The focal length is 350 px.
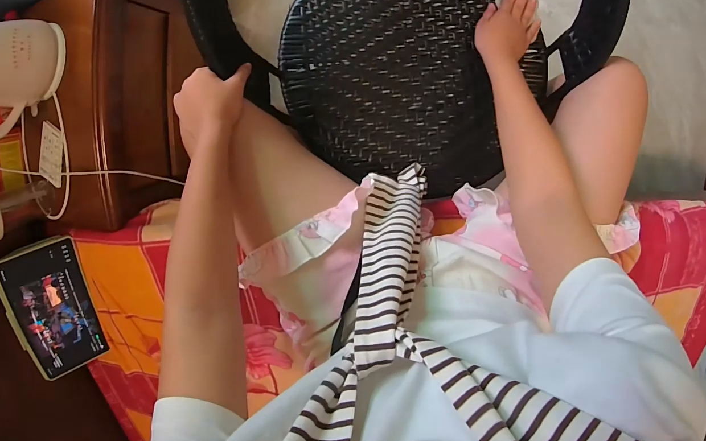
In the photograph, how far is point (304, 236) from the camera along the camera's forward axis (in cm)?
39.7

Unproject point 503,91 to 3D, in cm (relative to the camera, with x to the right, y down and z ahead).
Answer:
(18.3, -15.2, 37.5)

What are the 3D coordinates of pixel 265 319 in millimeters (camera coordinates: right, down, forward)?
(-141, 163, 546)

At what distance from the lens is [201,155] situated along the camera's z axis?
0.337 m

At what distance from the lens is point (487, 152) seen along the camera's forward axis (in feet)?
1.684

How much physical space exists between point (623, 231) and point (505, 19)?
0.334m

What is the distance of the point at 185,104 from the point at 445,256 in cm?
35.4

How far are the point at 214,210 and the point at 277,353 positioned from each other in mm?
352

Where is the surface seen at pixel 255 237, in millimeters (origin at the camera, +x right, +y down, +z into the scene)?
(-114, 21, 405)

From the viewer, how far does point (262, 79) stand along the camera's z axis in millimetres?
468

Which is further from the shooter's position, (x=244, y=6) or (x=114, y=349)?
(x=244, y=6)

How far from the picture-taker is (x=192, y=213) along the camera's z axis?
304 millimetres

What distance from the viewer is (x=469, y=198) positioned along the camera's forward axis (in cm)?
46.3

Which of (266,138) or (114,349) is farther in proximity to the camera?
(114,349)

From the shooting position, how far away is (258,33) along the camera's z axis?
0.838 m

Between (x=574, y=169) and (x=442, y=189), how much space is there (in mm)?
218

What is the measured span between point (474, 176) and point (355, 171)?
18.8 cm

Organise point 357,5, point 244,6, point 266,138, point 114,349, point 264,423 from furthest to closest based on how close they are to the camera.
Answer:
1. point 244,6
2. point 114,349
3. point 357,5
4. point 266,138
5. point 264,423

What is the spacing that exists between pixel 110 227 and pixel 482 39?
2.198 feet

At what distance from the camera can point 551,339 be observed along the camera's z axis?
19.8 centimetres

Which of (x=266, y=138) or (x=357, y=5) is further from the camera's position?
(x=357, y=5)

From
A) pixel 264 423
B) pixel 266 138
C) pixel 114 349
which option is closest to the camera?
pixel 264 423

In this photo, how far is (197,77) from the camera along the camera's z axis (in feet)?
1.194
